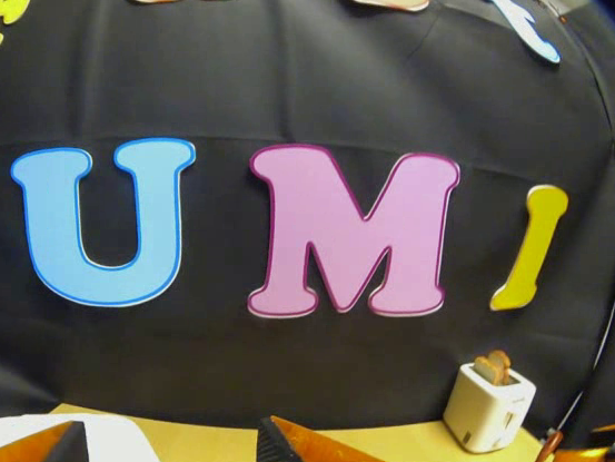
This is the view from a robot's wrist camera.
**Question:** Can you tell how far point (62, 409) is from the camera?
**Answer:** approx. 57.0 cm

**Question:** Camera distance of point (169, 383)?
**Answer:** approx. 57.1 cm

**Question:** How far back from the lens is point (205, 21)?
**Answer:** approx. 49.9 cm

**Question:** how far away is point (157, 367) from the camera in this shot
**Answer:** approx. 56.1 cm

